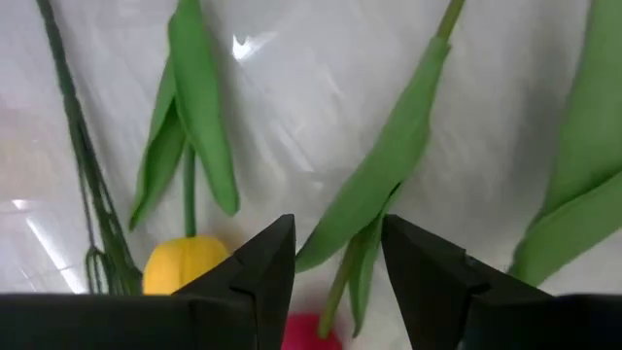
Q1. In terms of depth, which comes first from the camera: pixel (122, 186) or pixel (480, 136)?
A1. pixel (480, 136)

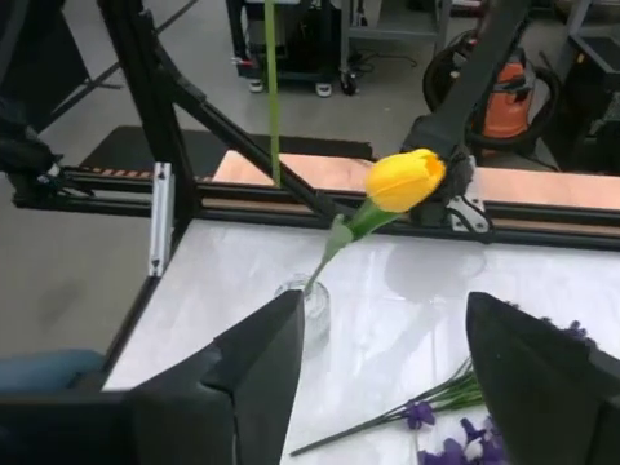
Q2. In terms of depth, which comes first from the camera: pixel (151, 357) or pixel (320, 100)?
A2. pixel (151, 357)

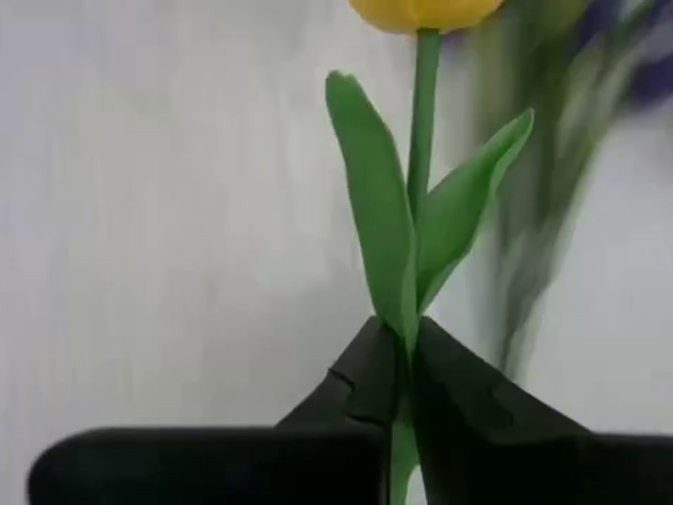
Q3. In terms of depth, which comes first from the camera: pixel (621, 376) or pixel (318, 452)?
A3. pixel (318, 452)

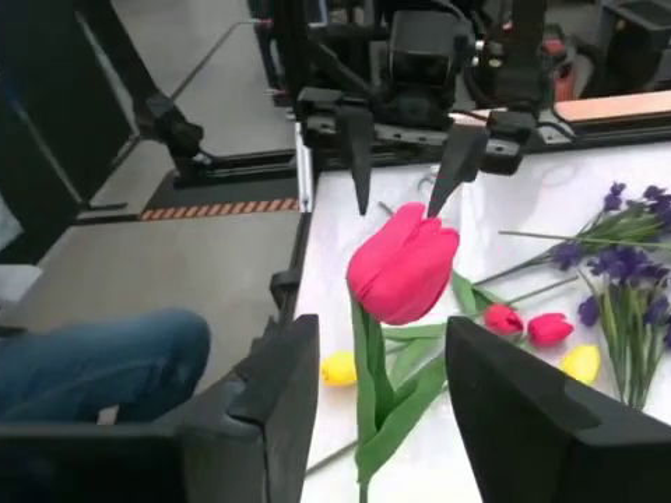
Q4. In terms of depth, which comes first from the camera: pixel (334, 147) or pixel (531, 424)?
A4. pixel (531, 424)

